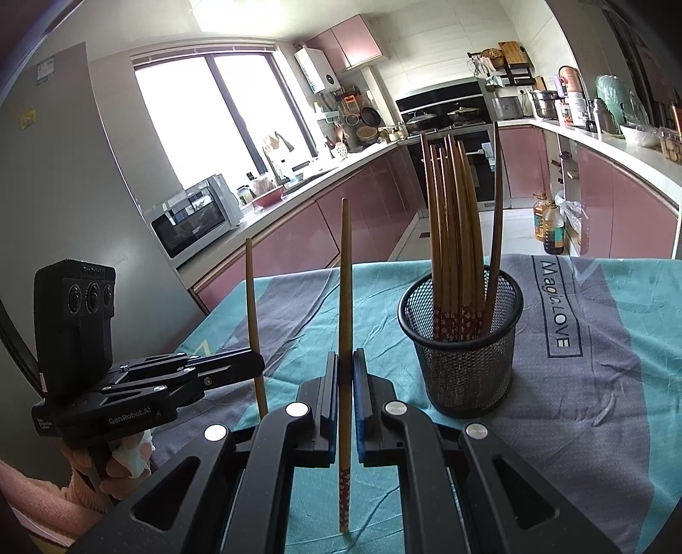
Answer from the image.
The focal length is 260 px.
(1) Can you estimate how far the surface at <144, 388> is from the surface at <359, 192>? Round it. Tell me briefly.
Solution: approx 61 inches
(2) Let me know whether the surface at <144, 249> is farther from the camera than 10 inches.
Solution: yes
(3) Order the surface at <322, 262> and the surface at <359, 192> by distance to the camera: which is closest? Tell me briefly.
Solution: The nearer one is the surface at <322, 262>.
